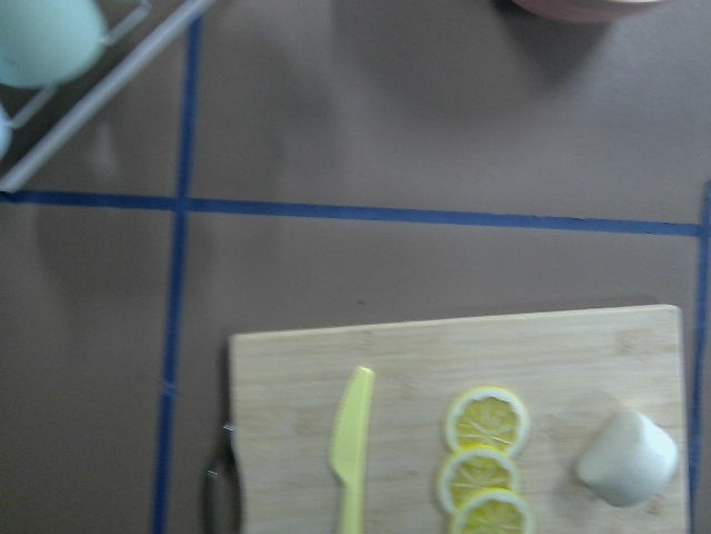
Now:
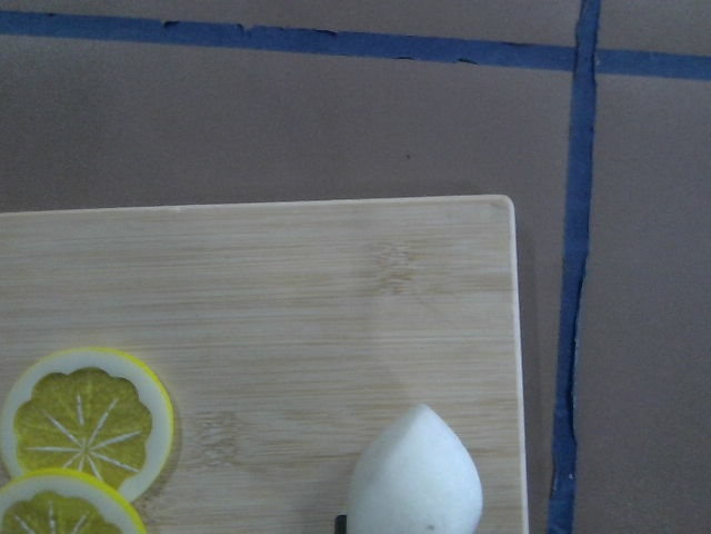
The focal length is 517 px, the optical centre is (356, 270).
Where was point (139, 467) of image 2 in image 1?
[513, 442]
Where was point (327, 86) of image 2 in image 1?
[579, 246]
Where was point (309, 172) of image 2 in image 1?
[572, 292]
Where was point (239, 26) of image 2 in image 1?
[533, 216]
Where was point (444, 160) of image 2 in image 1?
[638, 284]
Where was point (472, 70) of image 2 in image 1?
[650, 237]
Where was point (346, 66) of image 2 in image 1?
[588, 235]
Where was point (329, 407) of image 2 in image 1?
[597, 410]
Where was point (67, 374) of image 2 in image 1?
[477, 399]
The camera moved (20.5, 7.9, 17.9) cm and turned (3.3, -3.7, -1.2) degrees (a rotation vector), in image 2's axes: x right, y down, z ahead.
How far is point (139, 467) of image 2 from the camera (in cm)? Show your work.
Match in image 1: (513, 442)
Lens distortion: small
Without the rotation = (513, 442) rotated by (-3.3, 3.7, 1.2) degrees = (550, 484)
Shift in x = 550 - 139 = 411 px
Pixels from centre = 550 - 356 = 194 px
Depth = (focal length * move right - pixels from centre * move ahead) / shift = (517 * 20.5 - 194 * 17.9) / 411 = (10598.5 - 3472.6) / 411 = 7125.9 / 411 = 17.3 cm
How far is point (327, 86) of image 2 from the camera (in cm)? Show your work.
Match in image 1: (579, 246)
Lens distortion: small
Without the rotation = (579, 246) rotated by (-3.3, 3.7, 1.2) degrees = (620, 281)
Shift in x = 620 - 327 = 293 px
Pixels from centre = 620 - 356 = 264 px
Depth = (focal length * move right - pixels from centre * move ahead) / shift = (517 * 20.5 - 264 * 17.9) / 293 = (10598.5 - 4725.6) / 293 = 5872.9 / 293 = 20.0 cm
